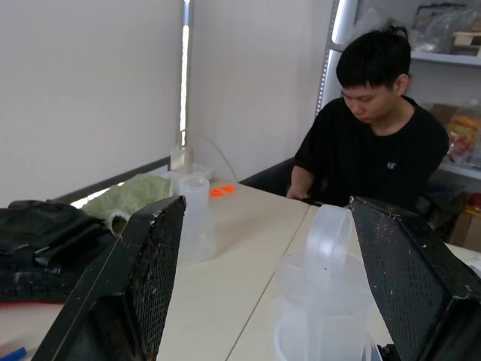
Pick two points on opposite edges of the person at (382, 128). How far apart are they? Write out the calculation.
True size ≈ 39.7 cm
Opposite edges: (327, 103), (444, 157)
Apparent size = √((444 − 327)² + (157 − 103)²) = 129 px
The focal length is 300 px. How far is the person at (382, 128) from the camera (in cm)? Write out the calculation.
Depth = focal length × true size ÷ apparent size = 300 × 39.7 ÷ 129 = 92.3 cm
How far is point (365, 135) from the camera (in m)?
0.95
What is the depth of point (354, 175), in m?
1.00
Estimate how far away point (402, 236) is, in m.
0.07
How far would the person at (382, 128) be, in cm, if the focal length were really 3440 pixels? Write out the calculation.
Depth = focal length × true size ÷ apparent size = 3440 × 39.7 ÷ 129 = 1058.7 cm
